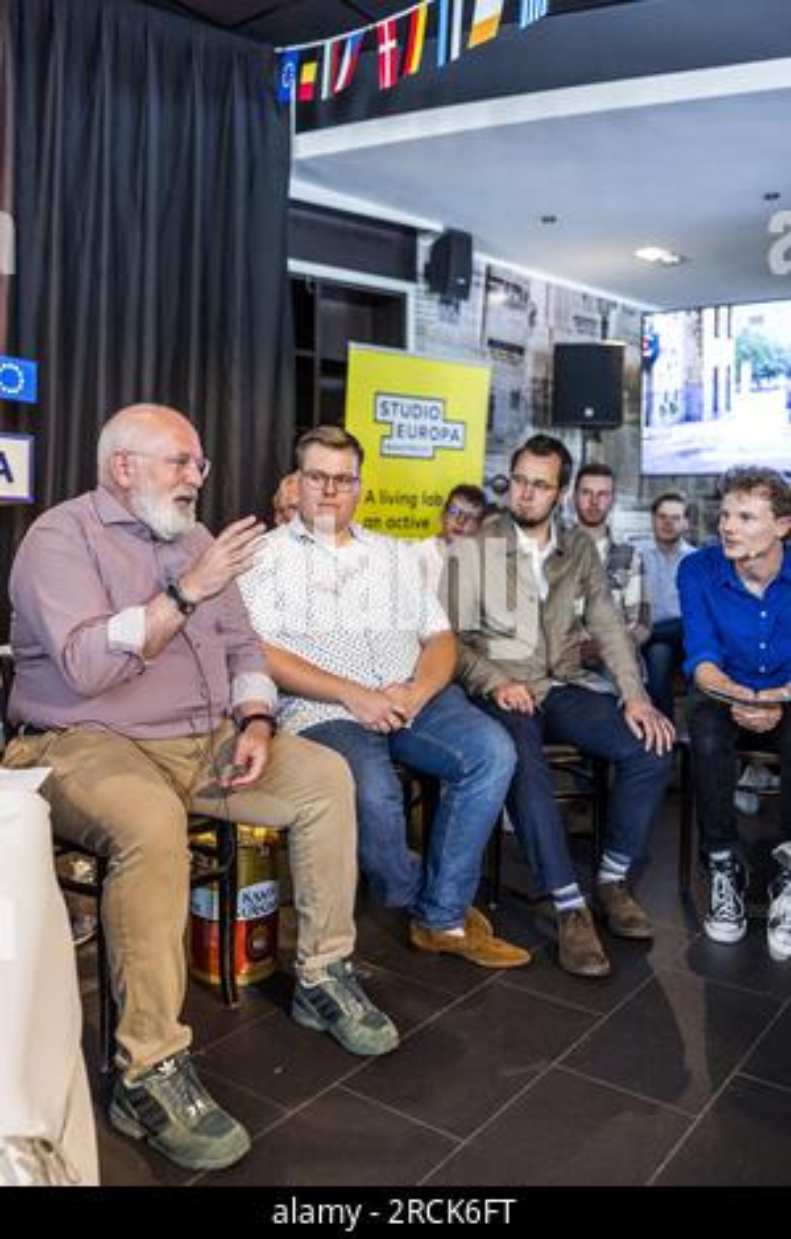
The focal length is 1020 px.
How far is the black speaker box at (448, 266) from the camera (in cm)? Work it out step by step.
Edges: (452, 228), (445, 303)
Actual size ≈ 38.9 cm
Size in the image = √((452 - 445)² + (303 - 228)²) = 75 px
Depth = focal length × actual size / size in the image = 1020 × 38.9 / 75 = 529.0 cm
